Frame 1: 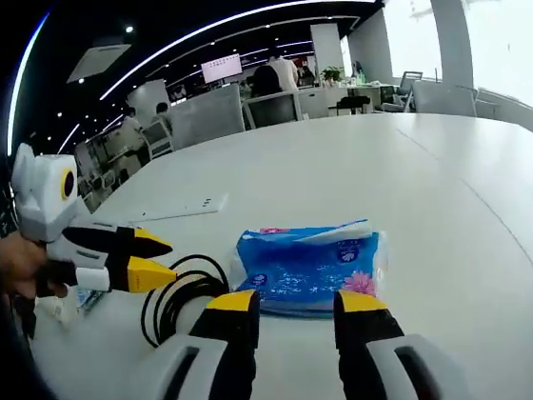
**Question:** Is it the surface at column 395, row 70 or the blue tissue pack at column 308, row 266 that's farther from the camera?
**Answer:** The surface at column 395, row 70.

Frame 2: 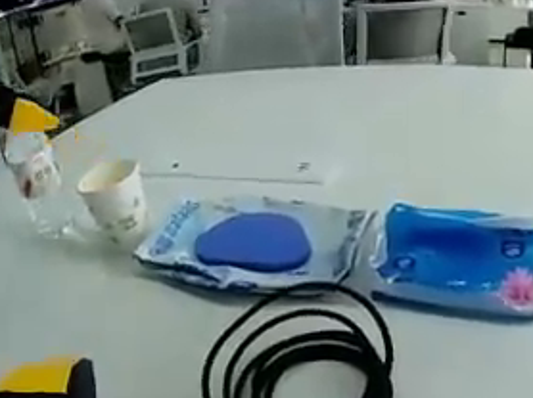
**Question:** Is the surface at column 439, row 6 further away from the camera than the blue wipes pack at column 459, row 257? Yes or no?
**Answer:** Yes.

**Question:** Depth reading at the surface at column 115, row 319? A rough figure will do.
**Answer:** About 0.34 m.

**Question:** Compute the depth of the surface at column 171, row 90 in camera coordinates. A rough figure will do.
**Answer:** About 1.15 m.

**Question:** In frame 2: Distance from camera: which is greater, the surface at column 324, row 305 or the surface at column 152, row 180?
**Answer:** The surface at column 152, row 180.

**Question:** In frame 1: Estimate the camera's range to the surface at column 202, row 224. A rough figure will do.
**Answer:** About 0.34 m.

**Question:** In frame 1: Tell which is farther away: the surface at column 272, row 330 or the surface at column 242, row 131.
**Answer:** The surface at column 242, row 131.

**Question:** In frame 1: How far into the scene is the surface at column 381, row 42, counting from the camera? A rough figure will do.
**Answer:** About 2.54 m.

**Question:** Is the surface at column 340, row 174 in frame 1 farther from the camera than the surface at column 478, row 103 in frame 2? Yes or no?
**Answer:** No.

